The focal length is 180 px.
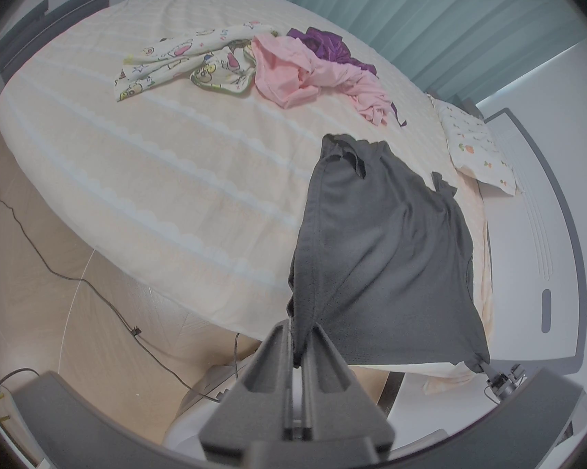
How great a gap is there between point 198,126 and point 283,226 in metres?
0.180

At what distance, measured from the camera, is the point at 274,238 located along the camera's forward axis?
20.8cm

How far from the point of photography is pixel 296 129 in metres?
0.260

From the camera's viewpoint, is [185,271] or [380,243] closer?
[185,271]

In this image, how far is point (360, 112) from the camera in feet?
1.136

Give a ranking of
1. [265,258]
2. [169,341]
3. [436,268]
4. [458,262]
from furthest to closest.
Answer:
[169,341], [458,262], [436,268], [265,258]

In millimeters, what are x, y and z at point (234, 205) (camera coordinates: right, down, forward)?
(-68, -34, 199)

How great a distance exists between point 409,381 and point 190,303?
3.449ft

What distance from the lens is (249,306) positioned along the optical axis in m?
0.183

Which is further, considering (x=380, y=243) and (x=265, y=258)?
(x=380, y=243)

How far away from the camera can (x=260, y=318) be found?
18.5cm

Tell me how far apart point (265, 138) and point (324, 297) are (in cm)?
22.5

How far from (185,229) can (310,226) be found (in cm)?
13.9

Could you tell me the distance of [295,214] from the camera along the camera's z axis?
225 millimetres

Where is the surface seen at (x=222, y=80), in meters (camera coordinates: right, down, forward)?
(-0.112, -0.241, 0.212)

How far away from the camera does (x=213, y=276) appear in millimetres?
174

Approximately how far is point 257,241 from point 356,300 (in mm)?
142

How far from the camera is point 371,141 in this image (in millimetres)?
335

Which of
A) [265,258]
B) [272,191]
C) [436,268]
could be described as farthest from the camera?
[436,268]

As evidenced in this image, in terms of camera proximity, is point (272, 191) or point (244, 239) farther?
point (272, 191)

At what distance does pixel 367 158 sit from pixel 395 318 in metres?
0.265

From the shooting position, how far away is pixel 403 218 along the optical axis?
27.9 centimetres

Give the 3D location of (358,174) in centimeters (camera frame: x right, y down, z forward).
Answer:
(10.4, -9.6, 26.8)
